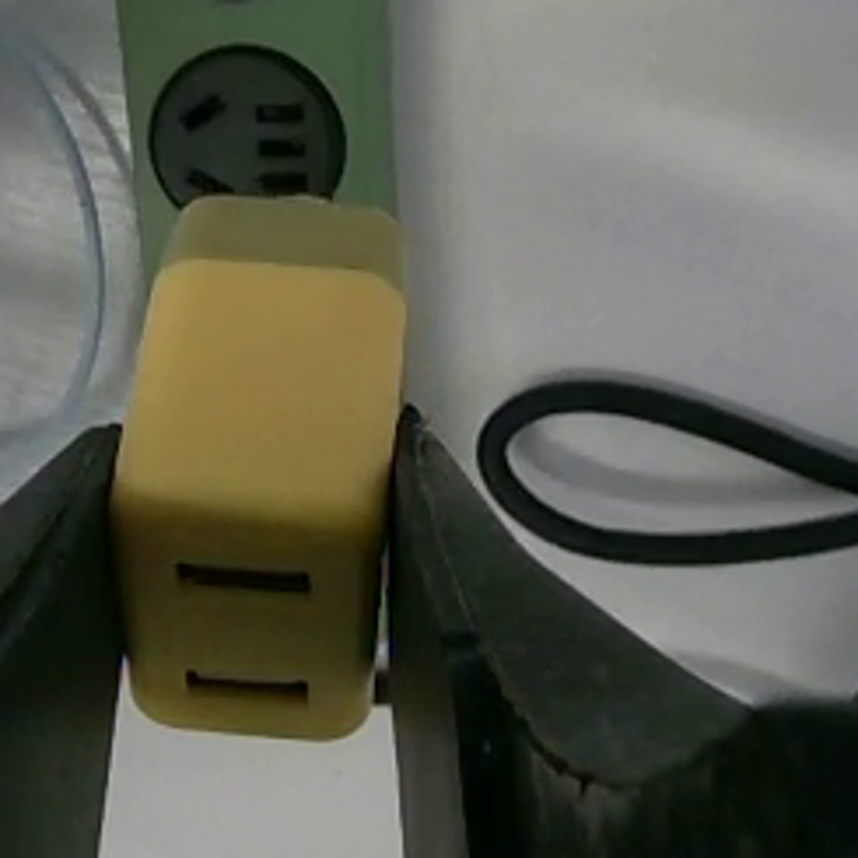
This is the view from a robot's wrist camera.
At full length, the yellow plug measures close to 0.056 m.
The breadth of the yellow plug is about 0.025 m.
